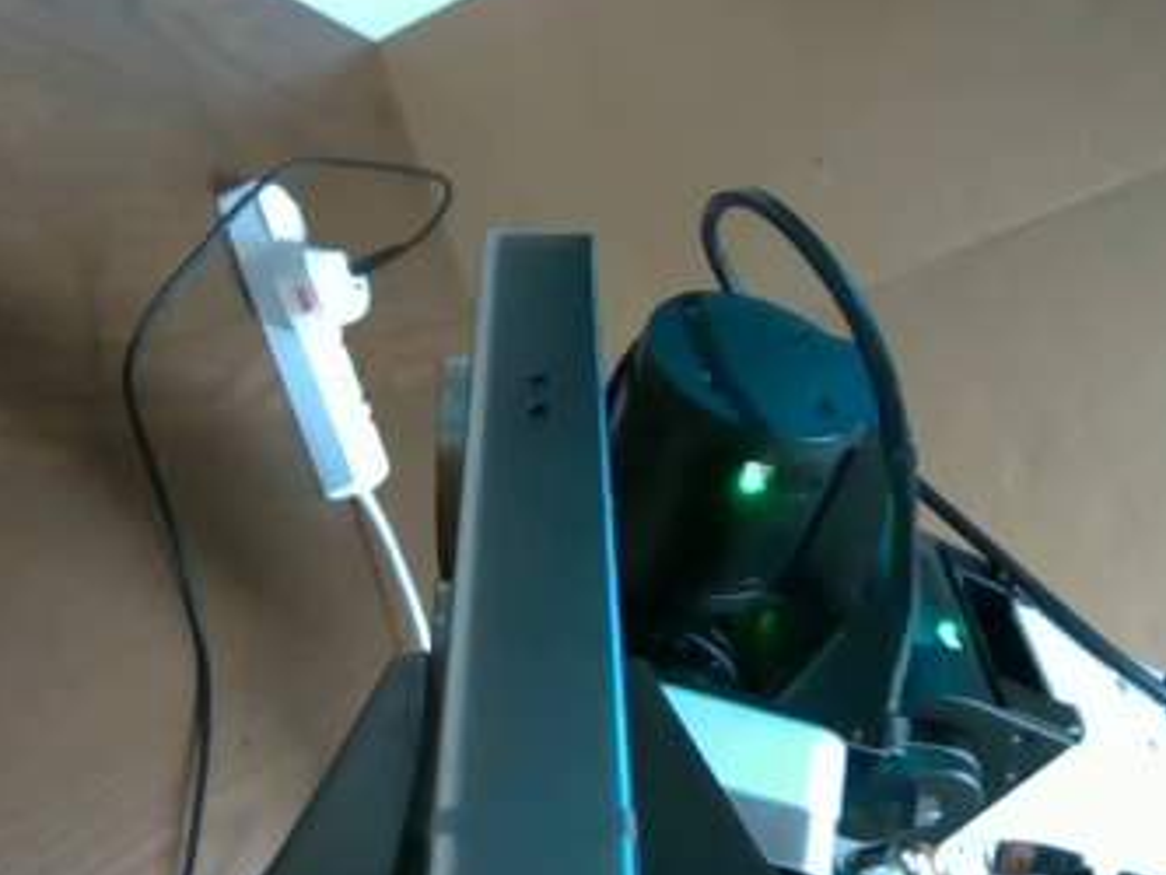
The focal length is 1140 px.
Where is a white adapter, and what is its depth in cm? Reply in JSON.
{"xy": [313, 295], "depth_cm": 69.6}
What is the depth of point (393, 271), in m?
0.974
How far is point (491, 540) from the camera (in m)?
0.084
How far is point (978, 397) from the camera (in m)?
0.989
